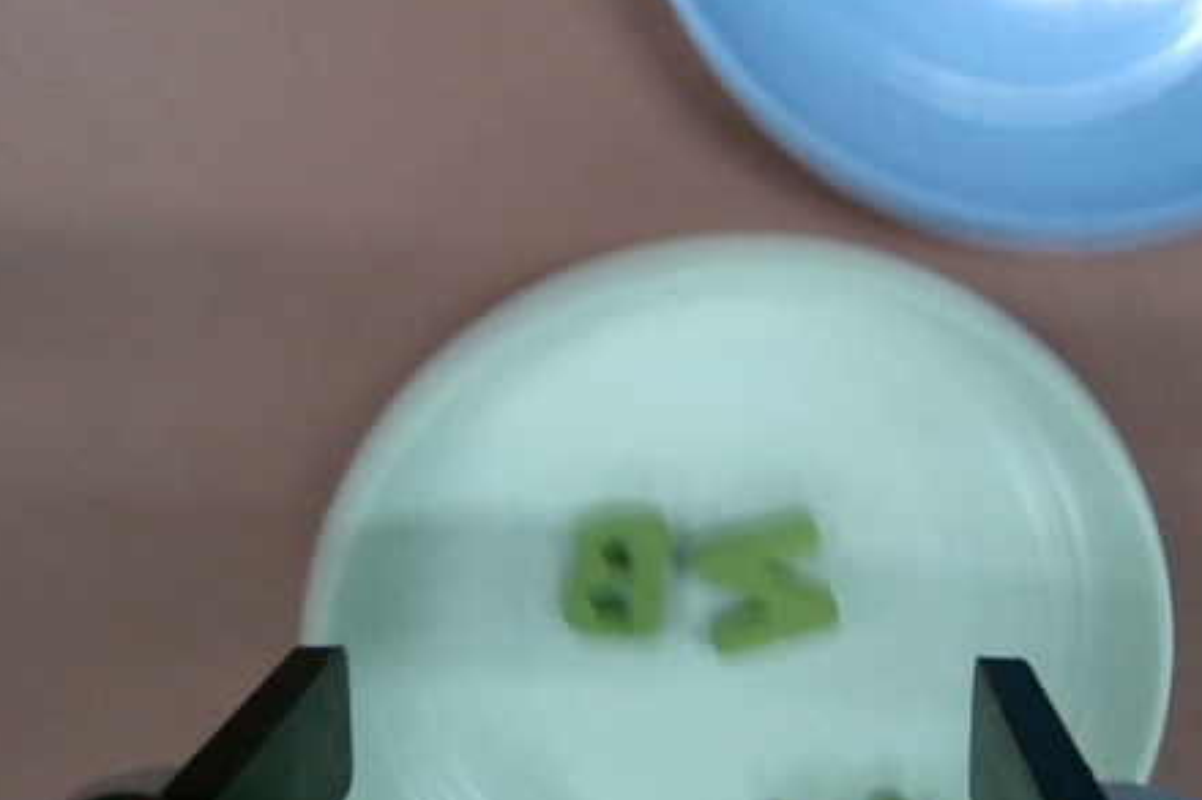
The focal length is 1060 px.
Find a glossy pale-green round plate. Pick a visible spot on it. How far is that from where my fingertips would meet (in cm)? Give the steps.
Where the fingertips would meet: at (663, 706), depth ≈ 16.4 cm
Glossy pale-green round plate: at (993, 432), depth ≈ 23.8 cm
Forward = object depth - fingertip depth = 23.8 - 16.4 = 7.4 cm
Right of the fingertips ≈ 6.9 cm
Down from the fingertips ≈ -3.4 cm
Total distance = √(forward² + right² + down²) = √(7.4² + 6.9² + (-3.4)²) = 10.7 cm
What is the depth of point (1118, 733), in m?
0.232
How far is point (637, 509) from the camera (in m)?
0.240
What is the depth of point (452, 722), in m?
0.241
